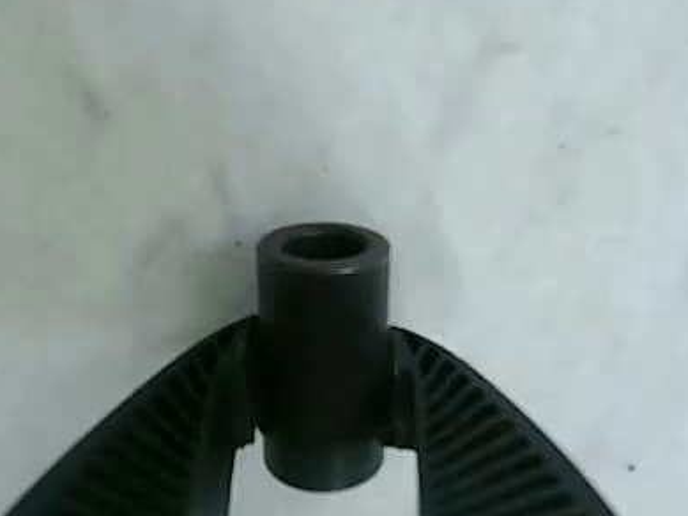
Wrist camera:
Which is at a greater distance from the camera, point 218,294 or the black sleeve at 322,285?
Point 218,294
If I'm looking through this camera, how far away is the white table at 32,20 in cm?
Roughly 12.9 cm
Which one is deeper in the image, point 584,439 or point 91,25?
Point 584,439
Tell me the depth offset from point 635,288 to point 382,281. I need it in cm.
Roughly -2.9 cm
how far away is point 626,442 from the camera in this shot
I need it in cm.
Roughly 16.0 cm
